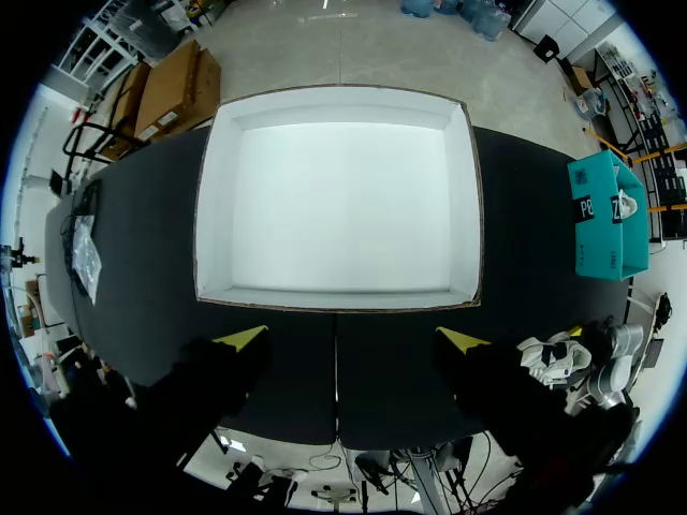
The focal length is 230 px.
Q: I'm trying to figure out how much farther back point (316, 65) is than point (163, 332). Any idea (cm)? Number only.
A: 72.5
Q: What's the camera's distance to point (192, 150) (cm)? Number only.
A: 35.3
Q: What's the camera's distance to point (362, 236) (cm)? Number only.
A: 35.2
Q: In this picture, how far from the camera is point (410, 414) (cm)? Number only.
A: 35.9
Q: Length of the straight line joining point (316, 65) and point (163, 332) (cm)? Number only.
A: 158.1
Q: distance camera point (464, 323)
Answer in cm. Number only.
A: 35.4
Q: how far point (192, 150) from point (410, 414)
Answer in cm. Number only.
A: 70.4
